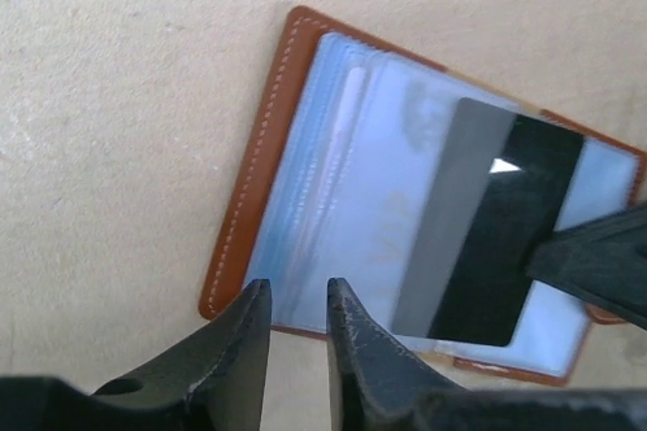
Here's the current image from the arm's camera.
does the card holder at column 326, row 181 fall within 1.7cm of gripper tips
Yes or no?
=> No
